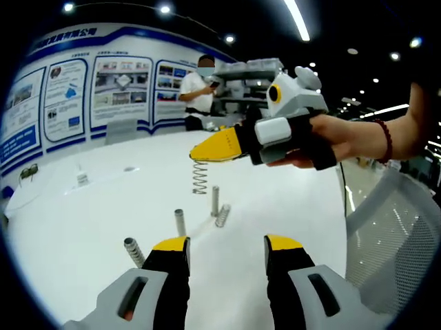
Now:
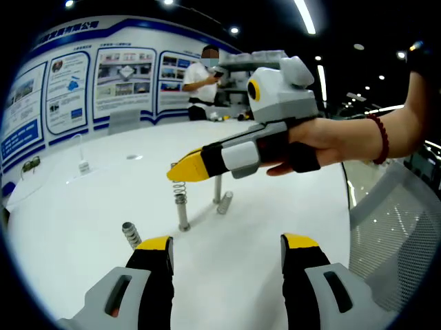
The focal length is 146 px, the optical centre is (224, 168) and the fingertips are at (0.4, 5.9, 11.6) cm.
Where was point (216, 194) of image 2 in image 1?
[213, 207]
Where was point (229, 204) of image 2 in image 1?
[227, 217]
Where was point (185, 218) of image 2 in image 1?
[183, 231]
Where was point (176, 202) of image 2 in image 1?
[175, 217]
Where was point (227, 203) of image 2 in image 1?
[224, 215]
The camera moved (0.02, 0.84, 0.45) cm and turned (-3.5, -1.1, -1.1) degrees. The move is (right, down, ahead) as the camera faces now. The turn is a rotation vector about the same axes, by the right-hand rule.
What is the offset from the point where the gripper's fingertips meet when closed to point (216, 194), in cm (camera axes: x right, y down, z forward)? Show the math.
Match in image 1: (213, 207)
Lens distortion: small
Corrected for the turn = (213, 207) rotated by (3.5, 1.1, 1.1) degrees = (215, 197)
Shift in y = 197 − 194 = 3 px, too small to triangulate
Estimated depth ≈ 24.9 cm
Right of the camera = (x − centre x) × depth / focal length = (216 − 224) × 24.9 / 146 = -1.4 cm
Down from the camera = (y − centre y) × depth / focal length = (194 − 168) × 24.9 / 146 = 4.4 cm
Offset = (right, down, depth) − fingertips = (-1.4, 4.4, 24.9) − (0.4, 5.9, 11.6) = (-1.8, -1.5, 13.3) cm
Between the fingers? no
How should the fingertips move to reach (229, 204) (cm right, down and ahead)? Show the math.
Match in image 1: (227, 217)
Lens distortion: small
Corrected for the turn = (227, 217) rotated by (3.5, 1.1, 1.1) degrees = (229, 207)
Shift in y = 207 − 204 = 3 px, too small to triangulate
Estimated depth ≈ 25.4 cm
Right of the camera ≈ 1.0 cm
Down from the camera ≈ 6.4 cm
Offset = (right, down, depth) − fingertips = (1.0, 6.4, 25.4) − (0.4, 5.9, 11.6) = (0.6, 0.5, 13.8) cm
Between the fingers? no
